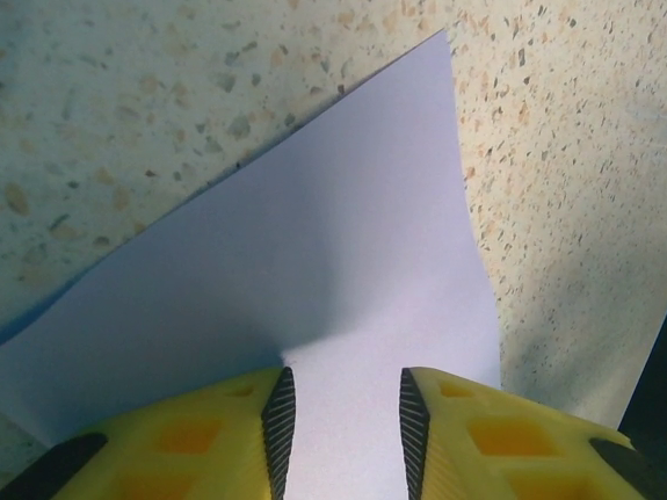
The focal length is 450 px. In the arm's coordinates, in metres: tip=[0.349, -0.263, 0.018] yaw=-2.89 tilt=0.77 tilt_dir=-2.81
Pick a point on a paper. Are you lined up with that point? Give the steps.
Paper: pixel (327, 262)
Spot straight below the gripper: (315, 365)
Gap right in the picture: about 0.003 m
Gap up in the picture: about 0.025 m
Picture right, in the arm's axes = (cos(yaw), sin(yaw)) = (cos(-2.89), sin(-2.89)) = (-0.969, -0.249)
Picture up, in the arm's axes = (-sin(yaw), cos(yaw)) = (0.249, -0.969)
Move = gap right * picture right + gap up * picture up = 0.003 * (-0.969, -0.249) + 0.025 * (0.249, -0.969) = (0.003, -0.025) m
Target = tip + move = (0.349, -0.263) + (0.003, -0.025) = (0.352, -0.288) m
Length of the move = sqrt(0.003^2 + (-0.025)^2) = 0.025 m
Lined up (within 0.02 m)? 0.025 >= 0.02, so no
